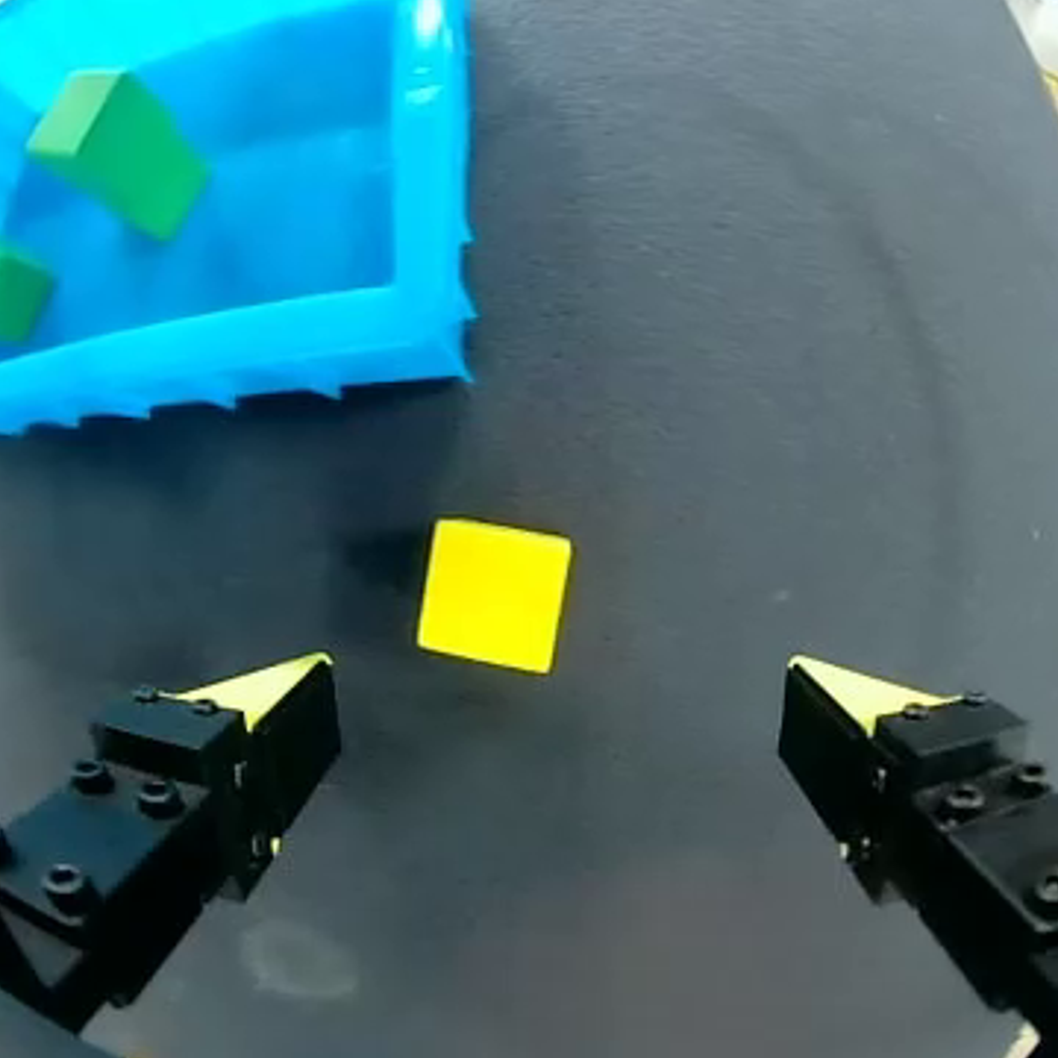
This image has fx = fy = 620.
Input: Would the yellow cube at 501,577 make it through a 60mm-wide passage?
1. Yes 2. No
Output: 1.
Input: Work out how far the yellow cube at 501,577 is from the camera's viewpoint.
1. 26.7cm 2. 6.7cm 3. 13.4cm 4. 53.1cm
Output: 3.
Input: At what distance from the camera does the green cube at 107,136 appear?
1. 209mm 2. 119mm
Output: 2.
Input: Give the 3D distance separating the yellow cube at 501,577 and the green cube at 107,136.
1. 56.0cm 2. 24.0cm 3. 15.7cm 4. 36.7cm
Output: 3.
